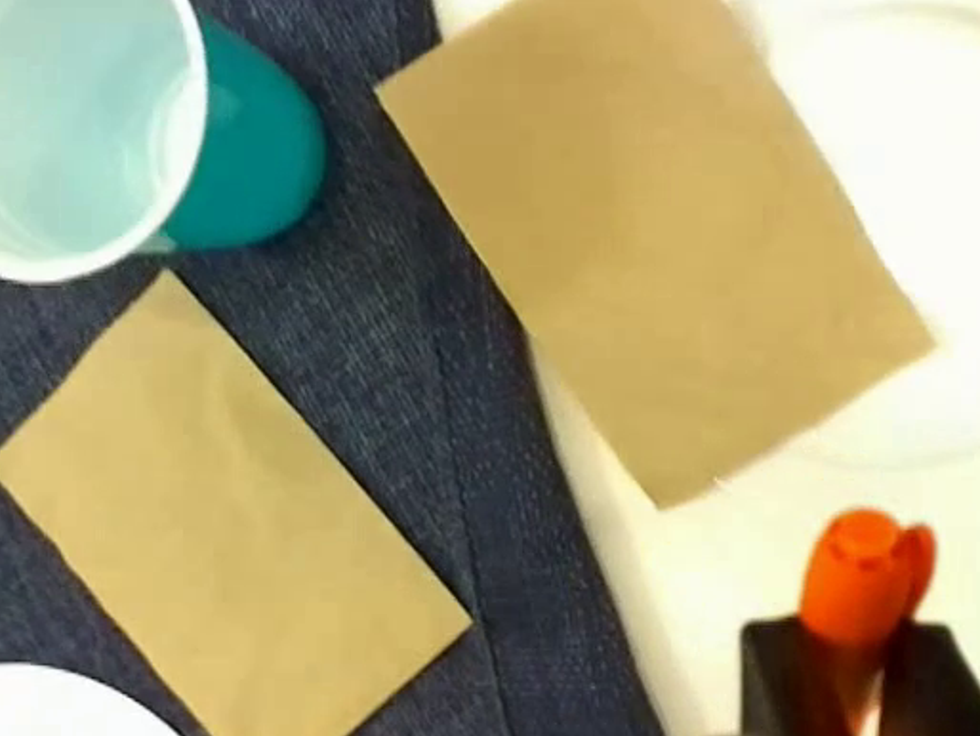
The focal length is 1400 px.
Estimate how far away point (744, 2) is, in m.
0.430
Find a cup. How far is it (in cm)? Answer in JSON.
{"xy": [100, 134], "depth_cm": 45.3}
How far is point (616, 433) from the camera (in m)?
0.456
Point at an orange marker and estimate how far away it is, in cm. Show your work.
Pixel: (872, 563)
Edge pixels: (804, 587), (893, 631)
Size in pixels = √((893 - 804)² + (631 - 587)²) = 99 px
Physical size ≈ 1.1 cm
Depth = focal length · physical size / size in pixels = 1400 · 1.1 / 99 = 15.6 cm
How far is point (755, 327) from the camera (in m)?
0.440
